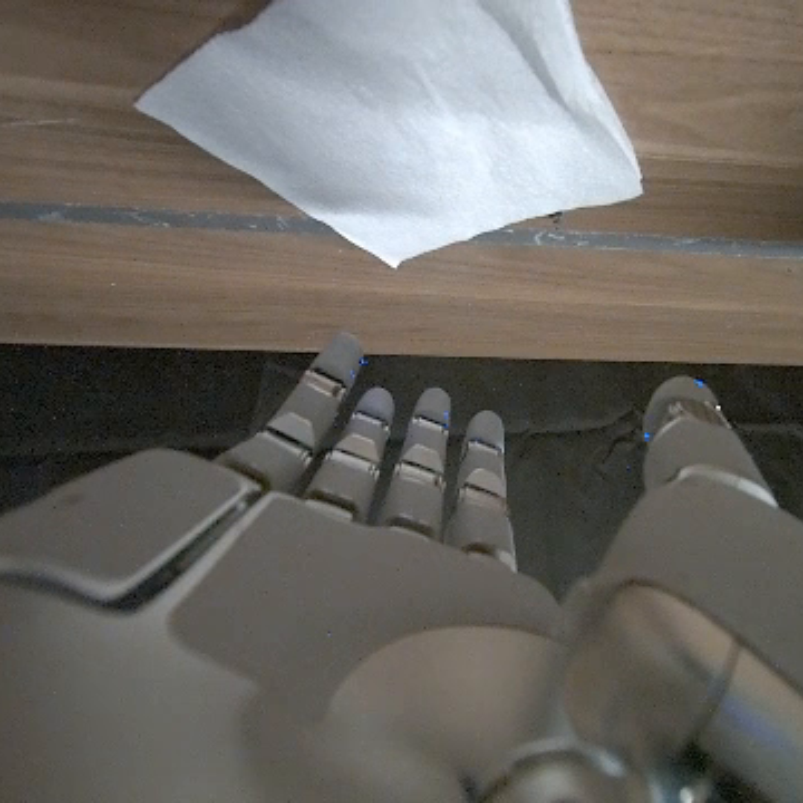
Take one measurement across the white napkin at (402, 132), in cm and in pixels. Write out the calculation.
Real span ≈ 17.7 cm
Edge pixels: (179, 132), (623, 132)
Span in the image = 623 - 179 = 444 px
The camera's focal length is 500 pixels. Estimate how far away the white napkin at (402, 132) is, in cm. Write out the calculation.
Depth = focal length × real span / span in the image = 500 × 17.7 / 444 = 19.9 cm
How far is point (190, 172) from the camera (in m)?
0.22
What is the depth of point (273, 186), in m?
0.23
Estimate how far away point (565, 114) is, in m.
0.19
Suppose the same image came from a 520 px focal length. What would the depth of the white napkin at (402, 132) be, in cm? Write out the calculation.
Depth = focal length × real span / span in the image = 520 × 17.7 / 444 = 20.7 cm
